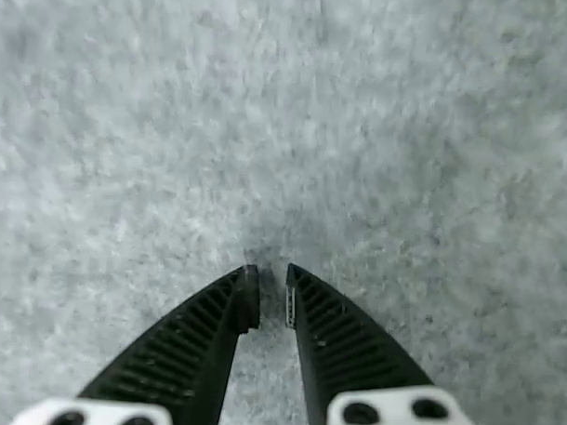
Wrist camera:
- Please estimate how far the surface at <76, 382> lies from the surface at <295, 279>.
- about 2.9 in
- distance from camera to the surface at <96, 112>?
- about 4.7 in
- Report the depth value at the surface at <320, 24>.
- about 4.5 in
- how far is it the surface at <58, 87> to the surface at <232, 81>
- about 2.0 in
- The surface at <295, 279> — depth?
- about 4.5 in
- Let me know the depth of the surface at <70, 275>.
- about 4.9 in
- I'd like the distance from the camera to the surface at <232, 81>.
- about 4.6 in
